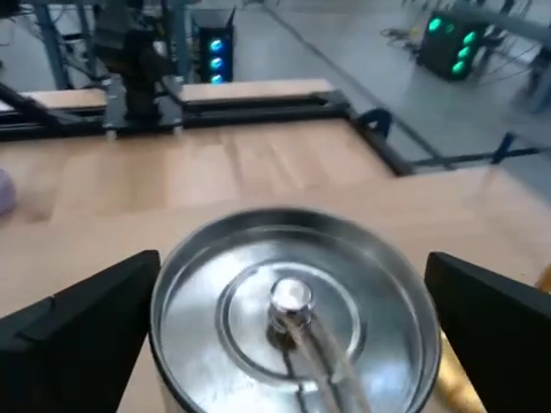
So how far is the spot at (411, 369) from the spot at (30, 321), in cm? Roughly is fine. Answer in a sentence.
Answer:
The direct distance between the spot at (411, 369) and the spot at (30, 321) works out to 8 cm.
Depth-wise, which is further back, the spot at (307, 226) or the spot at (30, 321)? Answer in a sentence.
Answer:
Between the spot at (30, 321) and the spot at (307, 226), the one that lies farther from the camera is the spot at (307, 226).
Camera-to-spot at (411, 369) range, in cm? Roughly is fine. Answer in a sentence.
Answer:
The spot at (411, 369) is at a depth of 8 cm.
